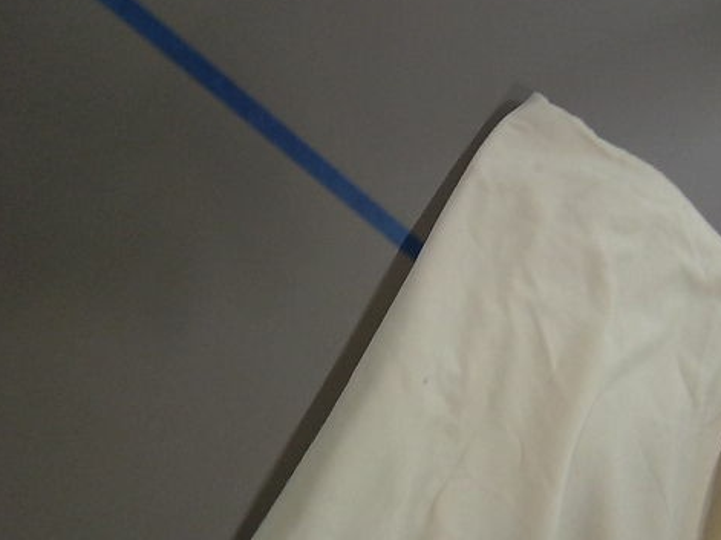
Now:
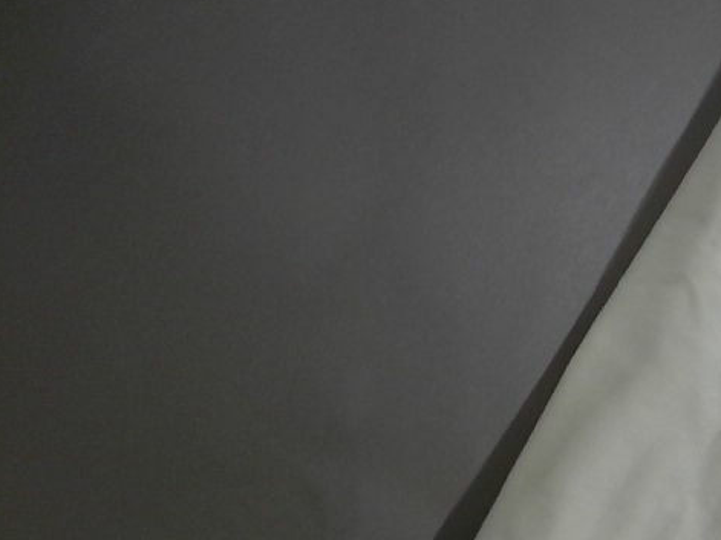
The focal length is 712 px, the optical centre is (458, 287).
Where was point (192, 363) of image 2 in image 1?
out of view
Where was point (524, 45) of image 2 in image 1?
[111, 456]
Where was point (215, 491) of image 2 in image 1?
out of view
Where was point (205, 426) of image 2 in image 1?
out of view
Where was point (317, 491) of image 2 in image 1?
out of view
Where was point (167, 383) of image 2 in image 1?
out of view
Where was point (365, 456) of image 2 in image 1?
out of view
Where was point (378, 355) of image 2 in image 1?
out of view
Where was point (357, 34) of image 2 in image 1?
out of view
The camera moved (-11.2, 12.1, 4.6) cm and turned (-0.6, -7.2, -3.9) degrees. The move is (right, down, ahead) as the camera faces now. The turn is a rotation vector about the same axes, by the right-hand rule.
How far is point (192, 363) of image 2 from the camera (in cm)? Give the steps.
In image 1: out of view, so can't triangulate
Depth by eye: about 16.9 cm
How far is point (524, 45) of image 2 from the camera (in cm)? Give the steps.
In image 1: (111, 456)
Lens distortion: small
With the camera's turn undone = (111, 456) rotated by (0.6, 7.2, 3.9) degrees = (207, 420)
Shift in y = 420 - 45 = 375 px
Pixels from centre = 420 - 287 = 133 px
Depth = (focal length * move down - pixels from centre * move ahead) / shift = (712 * 12.1 - 133 * 4.6) / 375 = (8615.2 - 611.8) / 375 = 8003.4 / 375 = 21.3 cm
